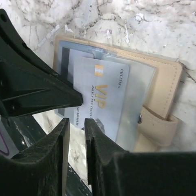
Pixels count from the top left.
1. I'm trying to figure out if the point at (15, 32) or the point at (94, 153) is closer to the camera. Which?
the point at (94, 153)
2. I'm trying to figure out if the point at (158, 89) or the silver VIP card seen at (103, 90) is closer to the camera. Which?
the point at (158, 89)
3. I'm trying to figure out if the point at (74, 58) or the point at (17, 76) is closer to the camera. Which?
the point at (17, 76)
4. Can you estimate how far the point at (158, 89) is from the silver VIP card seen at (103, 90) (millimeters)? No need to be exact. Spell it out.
fifty-two millimetres
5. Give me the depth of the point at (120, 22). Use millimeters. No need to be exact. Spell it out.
one hundred sixty-four millimetres
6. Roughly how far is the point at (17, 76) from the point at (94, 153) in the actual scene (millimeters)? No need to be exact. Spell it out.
one hundred twenty-six millimetres
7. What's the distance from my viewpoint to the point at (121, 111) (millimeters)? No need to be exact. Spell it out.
one hundred seventy-one millimetres
